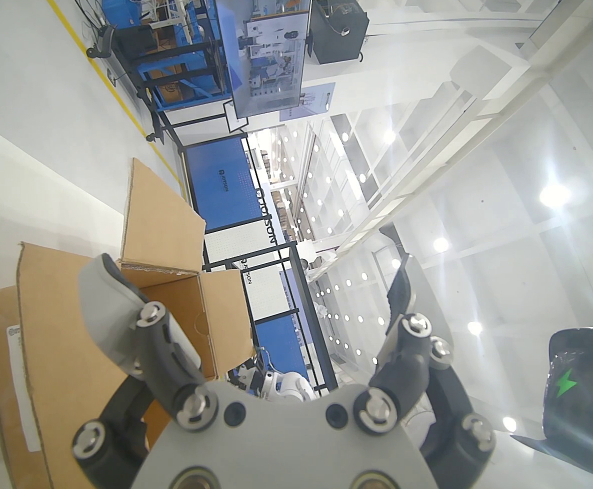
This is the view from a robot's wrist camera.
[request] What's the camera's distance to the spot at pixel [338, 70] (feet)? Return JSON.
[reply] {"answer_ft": 10.5}
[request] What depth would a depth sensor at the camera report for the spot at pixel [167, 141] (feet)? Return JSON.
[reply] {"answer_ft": 9.8}
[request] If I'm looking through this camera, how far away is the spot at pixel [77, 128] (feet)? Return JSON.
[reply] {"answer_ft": 4.2}
